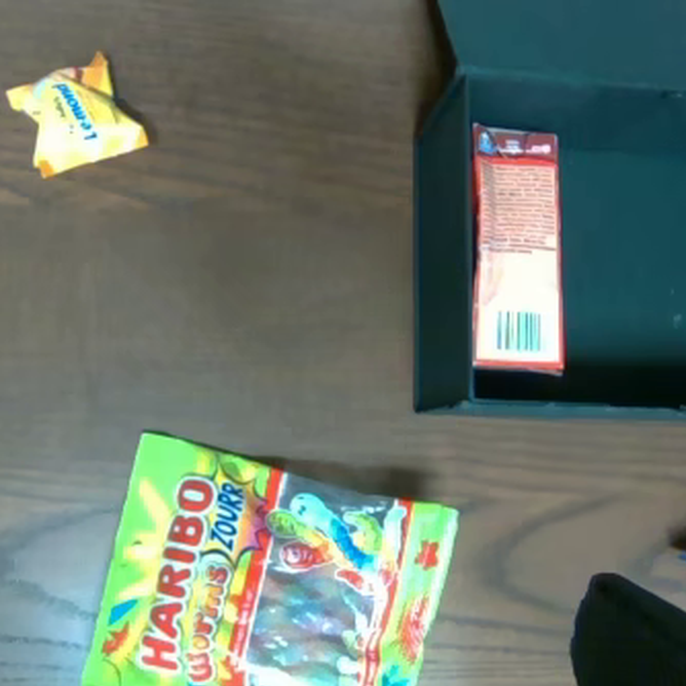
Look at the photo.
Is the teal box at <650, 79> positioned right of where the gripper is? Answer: yes
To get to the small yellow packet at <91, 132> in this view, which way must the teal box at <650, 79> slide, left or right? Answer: left
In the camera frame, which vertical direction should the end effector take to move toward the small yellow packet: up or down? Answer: up
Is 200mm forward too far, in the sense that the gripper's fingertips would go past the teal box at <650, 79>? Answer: no
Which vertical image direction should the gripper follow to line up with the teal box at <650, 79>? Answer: up
